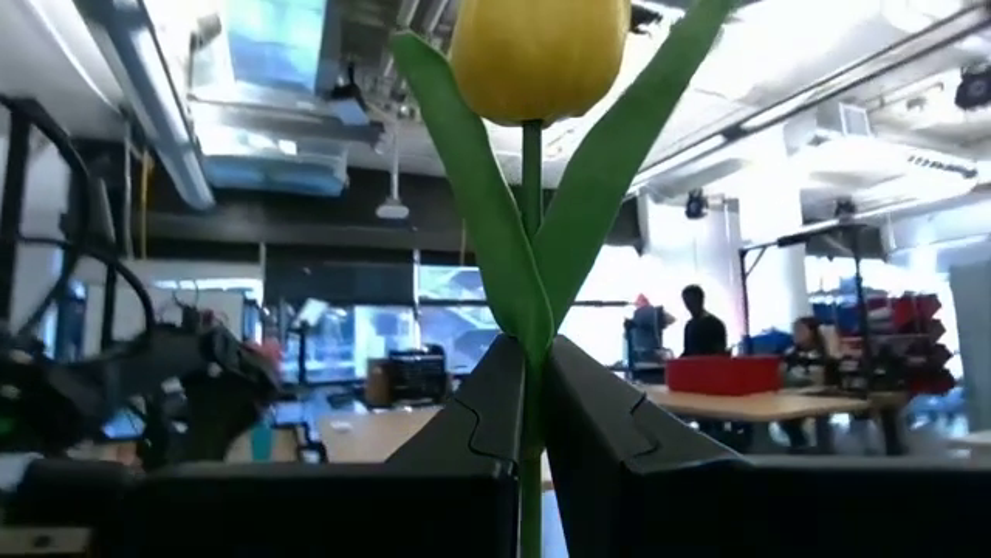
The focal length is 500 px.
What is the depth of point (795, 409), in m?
2.229
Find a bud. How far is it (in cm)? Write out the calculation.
Position in the image: (533, 56)
Opposite edges: (449, 63), (621, 63)
Size in pixels = 621 - 449 = 172 px
True size ≈ 3.7 cm
Distance from the camera = focal length × true size / size in pixels = 500 × 3.7 / 172 = 10.8 cm
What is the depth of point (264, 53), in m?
2.597
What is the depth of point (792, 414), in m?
2.175
